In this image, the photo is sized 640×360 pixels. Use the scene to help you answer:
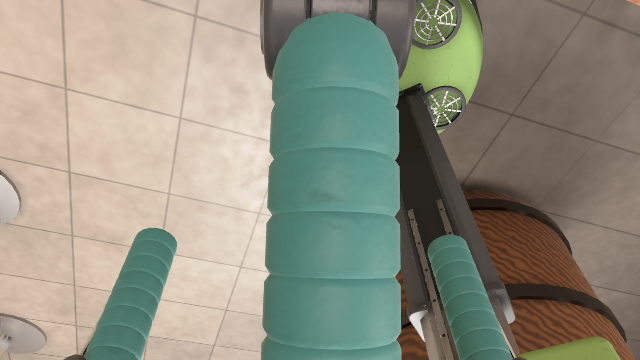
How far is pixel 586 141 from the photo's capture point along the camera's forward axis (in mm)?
1558

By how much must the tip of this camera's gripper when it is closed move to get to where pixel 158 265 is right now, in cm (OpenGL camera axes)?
(-4.6, -2.7, -0.1)

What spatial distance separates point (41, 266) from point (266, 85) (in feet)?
4.578

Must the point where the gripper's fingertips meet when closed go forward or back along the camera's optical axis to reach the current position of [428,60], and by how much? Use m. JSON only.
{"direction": "forward", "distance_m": 0.955}

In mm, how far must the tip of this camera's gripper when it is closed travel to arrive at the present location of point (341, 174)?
92

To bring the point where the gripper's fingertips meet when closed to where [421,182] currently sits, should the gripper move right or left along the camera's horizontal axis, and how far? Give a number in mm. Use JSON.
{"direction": "right", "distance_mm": 212}

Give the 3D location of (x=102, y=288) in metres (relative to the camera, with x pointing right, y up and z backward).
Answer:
(-1.037, -0.517, -2.040)

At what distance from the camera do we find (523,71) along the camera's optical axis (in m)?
1.374

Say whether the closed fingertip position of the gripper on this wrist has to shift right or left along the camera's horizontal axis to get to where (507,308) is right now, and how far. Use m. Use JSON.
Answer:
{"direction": "right", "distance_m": 0.301}

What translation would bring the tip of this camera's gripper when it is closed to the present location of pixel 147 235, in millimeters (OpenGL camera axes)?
(-52, -19, -7)

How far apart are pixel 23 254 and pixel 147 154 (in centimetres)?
85.8

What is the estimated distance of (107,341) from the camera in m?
0.110

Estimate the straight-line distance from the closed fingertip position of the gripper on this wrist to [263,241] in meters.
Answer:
1.764

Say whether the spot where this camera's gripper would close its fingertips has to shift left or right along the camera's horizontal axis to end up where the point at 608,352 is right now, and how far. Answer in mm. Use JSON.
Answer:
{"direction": "right", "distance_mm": 252}

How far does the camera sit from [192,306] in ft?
7.063

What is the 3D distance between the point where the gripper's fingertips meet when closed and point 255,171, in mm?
1496

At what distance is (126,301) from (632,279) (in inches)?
101.67

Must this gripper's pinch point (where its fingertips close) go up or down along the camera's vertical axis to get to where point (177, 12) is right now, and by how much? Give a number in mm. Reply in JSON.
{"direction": "up", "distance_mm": 480}

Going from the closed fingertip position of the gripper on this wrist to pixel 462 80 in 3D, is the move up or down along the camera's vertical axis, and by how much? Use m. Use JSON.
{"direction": "up", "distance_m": 0.261}

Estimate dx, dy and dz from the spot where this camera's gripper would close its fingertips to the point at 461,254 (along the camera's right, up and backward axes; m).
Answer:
(0.050, -0.025, -0.009)
